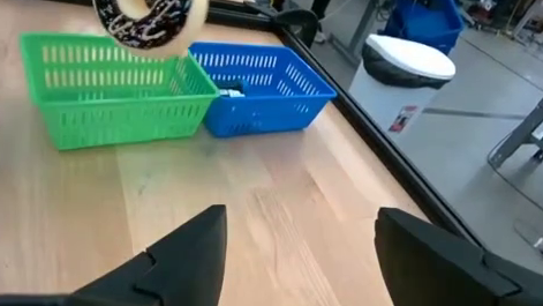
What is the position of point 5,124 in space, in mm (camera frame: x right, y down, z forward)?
(-229, -25, 312)

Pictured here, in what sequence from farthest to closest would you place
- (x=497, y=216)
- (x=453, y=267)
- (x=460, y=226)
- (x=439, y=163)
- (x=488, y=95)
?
(x=488, y=95) > (x=439, y=163) > (x=497, y=216) > (x=460, y=226) > (x=453, y=267)

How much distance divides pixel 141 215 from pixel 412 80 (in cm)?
152.5

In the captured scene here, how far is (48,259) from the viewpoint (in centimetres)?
23.7

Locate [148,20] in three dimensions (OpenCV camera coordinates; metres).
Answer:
(-0.079, -0.085, 0.236)

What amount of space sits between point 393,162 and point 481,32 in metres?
5.913

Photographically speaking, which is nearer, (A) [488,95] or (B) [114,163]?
(B) [114,163]

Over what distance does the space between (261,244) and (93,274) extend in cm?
12.5

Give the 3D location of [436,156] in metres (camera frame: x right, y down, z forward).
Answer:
(1.022, 0.022, 2.327)

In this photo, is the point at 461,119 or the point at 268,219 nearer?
the point at 268,219

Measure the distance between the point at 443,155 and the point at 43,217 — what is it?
245.1 cm

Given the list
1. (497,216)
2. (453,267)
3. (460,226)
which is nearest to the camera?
(453,267)

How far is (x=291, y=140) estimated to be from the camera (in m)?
0.432

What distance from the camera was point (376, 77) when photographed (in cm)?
164.8

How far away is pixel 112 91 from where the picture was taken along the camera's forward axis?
39.2cm

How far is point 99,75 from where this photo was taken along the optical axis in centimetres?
37.8

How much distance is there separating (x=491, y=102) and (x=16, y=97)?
12.605 ft

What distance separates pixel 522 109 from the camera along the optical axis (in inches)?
139.07

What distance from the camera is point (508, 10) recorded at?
4855 mm

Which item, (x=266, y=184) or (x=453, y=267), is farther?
(x=266, y=184)

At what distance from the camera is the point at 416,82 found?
5.275 ft

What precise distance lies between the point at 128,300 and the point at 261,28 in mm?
654

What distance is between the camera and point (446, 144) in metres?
2.501
